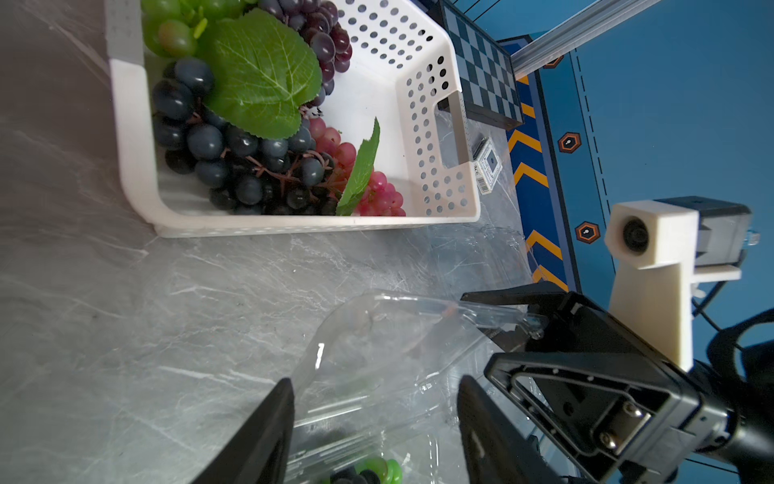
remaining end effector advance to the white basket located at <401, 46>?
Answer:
32 cm from the fingertips.
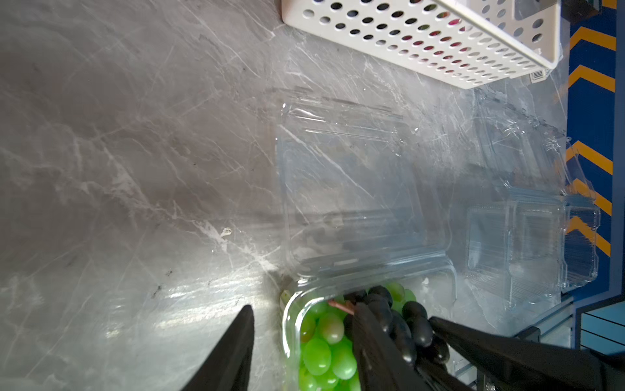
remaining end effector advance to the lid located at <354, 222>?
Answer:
12 cm from the fingertips.
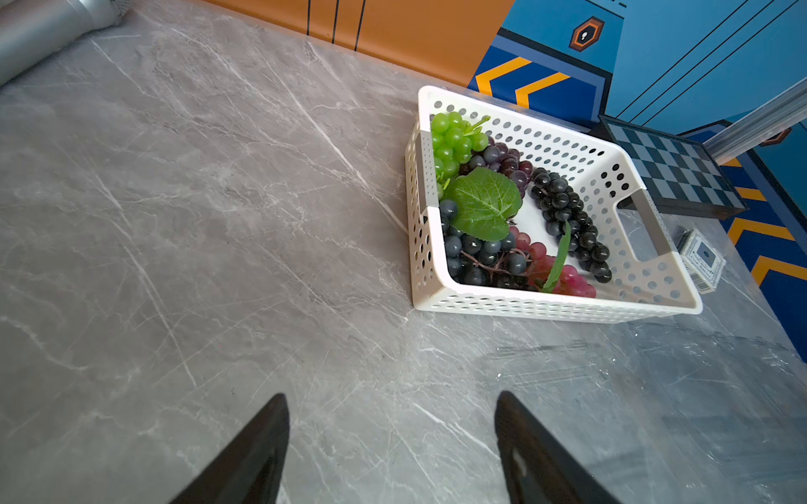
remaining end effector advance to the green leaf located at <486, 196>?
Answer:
20 cm from the fingertips.
